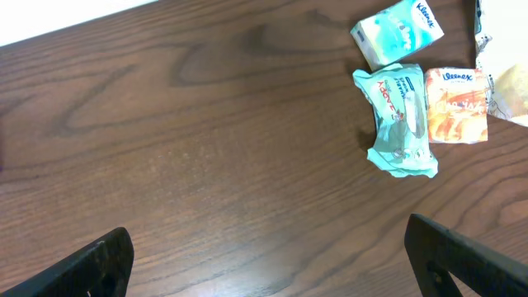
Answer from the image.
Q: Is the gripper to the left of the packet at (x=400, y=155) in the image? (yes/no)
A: Yes.
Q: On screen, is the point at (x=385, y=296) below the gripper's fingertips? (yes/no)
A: Yes.
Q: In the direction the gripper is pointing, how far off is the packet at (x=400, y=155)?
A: Approximately 15.2 cm.
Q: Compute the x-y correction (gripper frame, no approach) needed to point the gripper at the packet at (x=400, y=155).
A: 12.9 cm to the right; 3.9 cm down.
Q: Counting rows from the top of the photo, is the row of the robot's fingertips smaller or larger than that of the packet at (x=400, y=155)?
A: Larger.
